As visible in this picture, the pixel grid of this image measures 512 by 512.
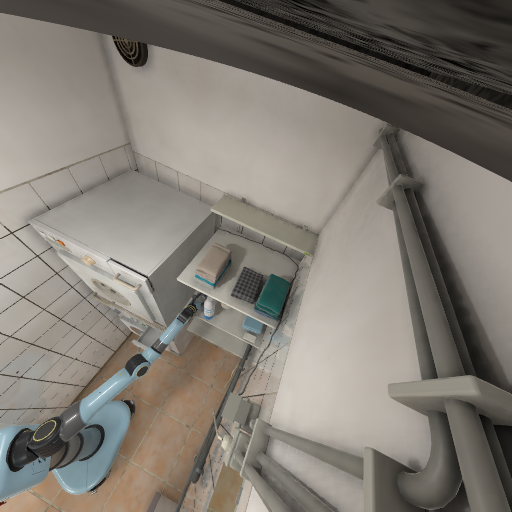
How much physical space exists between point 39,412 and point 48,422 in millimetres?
1079

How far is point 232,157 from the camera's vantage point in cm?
94.9

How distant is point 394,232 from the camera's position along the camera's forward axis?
0.359 metres

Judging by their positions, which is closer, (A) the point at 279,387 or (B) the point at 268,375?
(A) the point at 279,387

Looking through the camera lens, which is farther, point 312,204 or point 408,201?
point 312,204

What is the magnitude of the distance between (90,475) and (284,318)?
1825mm

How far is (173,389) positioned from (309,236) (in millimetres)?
2025

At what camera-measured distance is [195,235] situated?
104.2 centimetres

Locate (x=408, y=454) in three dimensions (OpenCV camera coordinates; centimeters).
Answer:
(14.0, 18.3, 17.4)

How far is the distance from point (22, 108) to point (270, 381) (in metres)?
1.338

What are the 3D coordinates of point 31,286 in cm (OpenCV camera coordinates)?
(-114.8, 15.6, 96.8)

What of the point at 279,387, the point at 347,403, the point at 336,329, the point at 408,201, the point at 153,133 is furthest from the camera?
the point at 153,133

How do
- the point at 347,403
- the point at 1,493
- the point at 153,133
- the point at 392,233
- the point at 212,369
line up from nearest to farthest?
the point at 347,403 → the point at 392,233 → the point at 1,493 → the point at 153,133 → the point at 212,369

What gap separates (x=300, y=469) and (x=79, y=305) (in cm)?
161.5

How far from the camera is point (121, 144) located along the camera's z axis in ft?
3.543

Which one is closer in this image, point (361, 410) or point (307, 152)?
point (361, 410)

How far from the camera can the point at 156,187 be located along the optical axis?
114.0 cm

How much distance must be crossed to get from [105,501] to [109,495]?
0.032 m

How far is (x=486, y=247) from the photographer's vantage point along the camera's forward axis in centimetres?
19.0

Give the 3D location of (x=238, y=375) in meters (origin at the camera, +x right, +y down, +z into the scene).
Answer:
(-0.139, 0.948, 1.503)

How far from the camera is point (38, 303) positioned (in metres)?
1.037

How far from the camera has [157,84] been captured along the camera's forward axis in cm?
84.7

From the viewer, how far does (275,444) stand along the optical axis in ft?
1.422
